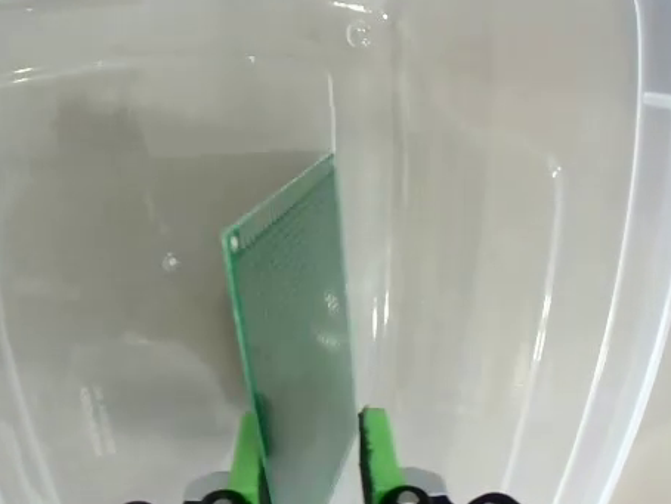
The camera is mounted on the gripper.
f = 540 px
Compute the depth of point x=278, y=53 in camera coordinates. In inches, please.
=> 6.3
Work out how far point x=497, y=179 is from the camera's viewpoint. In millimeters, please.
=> 215
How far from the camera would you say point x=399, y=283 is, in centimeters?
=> 20.7
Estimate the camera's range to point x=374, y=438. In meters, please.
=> 0.126
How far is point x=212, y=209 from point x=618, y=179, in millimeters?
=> 211
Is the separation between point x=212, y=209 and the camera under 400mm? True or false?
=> true
